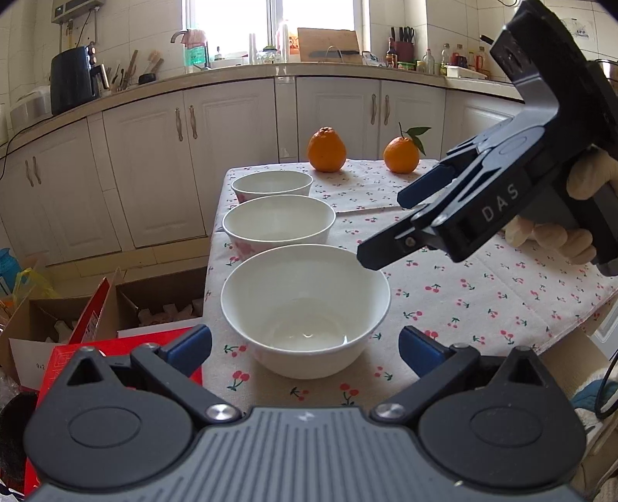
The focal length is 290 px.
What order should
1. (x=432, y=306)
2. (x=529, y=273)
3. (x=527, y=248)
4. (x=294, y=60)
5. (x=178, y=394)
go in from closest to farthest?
(x=178, y=394)
(x=432, y=306)
(x=529, y=273)
(x=527, y=248)
(x=294, y=60)

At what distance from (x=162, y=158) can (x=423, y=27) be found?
5.209ft

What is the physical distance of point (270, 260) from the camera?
0.22 m

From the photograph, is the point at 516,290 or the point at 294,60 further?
the point at 294,60

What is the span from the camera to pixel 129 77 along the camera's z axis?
1126mm

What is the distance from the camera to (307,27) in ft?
4.10

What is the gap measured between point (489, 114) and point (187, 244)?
1.49 m

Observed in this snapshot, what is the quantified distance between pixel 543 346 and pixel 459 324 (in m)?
0.09

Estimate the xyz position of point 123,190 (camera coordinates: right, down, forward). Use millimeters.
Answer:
(-819, -308, 1078)

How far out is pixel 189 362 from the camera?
11.1cm

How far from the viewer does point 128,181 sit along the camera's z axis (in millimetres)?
1063

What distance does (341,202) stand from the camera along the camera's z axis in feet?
1.47

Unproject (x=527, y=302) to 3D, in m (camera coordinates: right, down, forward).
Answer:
(0.233, 0.045, 0.234)

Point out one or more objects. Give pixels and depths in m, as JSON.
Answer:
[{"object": "table", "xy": [483, 294], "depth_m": 0.254}]

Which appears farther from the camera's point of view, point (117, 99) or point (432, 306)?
point (117, 99)

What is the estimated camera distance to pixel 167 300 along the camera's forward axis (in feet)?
2.46

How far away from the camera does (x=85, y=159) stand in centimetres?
94.3

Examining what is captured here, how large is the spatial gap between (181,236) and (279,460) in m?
1.37
